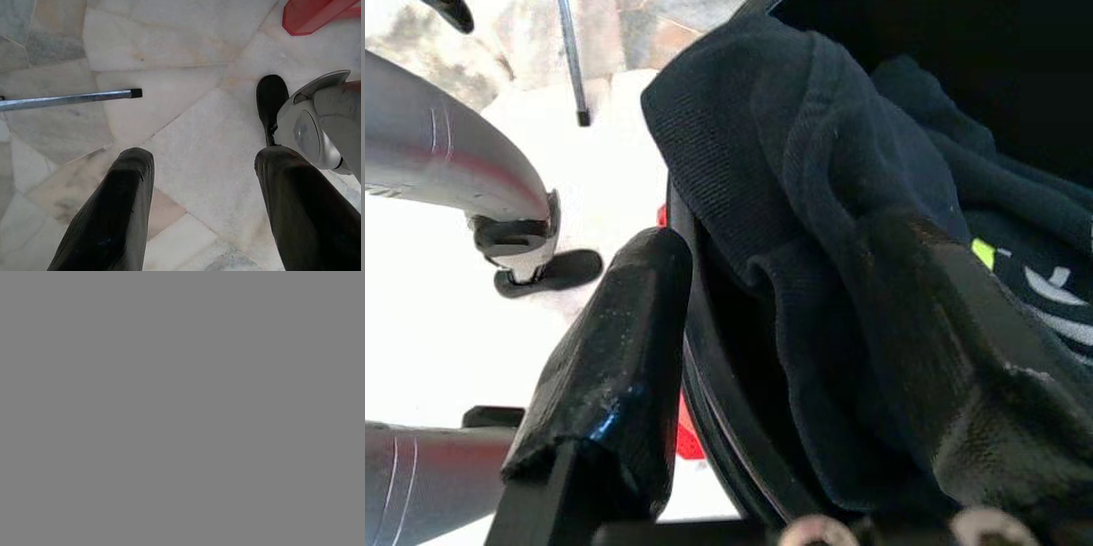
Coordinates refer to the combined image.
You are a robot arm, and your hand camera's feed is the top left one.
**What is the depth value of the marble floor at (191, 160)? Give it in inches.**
Its depth is about 26.2 inches.

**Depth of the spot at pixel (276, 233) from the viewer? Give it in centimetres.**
That's 9.0 centimetres.

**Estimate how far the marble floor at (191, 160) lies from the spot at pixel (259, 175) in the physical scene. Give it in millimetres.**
Roughly 561 millimetres.

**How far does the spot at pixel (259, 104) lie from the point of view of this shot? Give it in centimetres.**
About 59.1 centimetres from the camera.

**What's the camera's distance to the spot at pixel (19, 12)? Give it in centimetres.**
66.1 centimetres.

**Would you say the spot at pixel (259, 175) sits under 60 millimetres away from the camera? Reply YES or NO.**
NO

